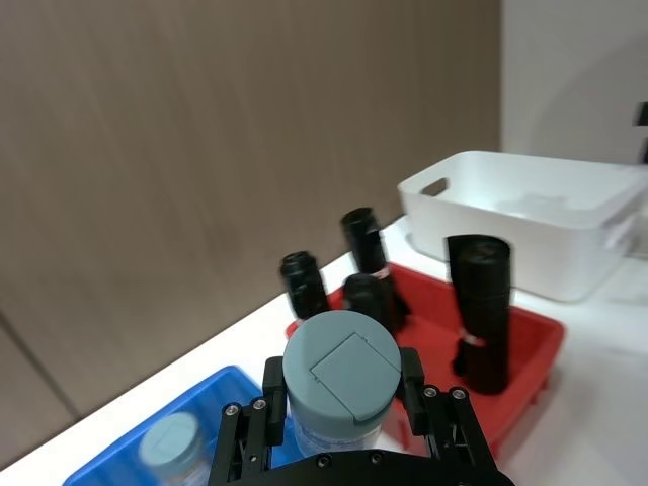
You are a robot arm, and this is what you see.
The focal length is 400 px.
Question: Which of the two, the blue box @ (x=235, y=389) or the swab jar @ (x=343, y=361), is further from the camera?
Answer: blue box

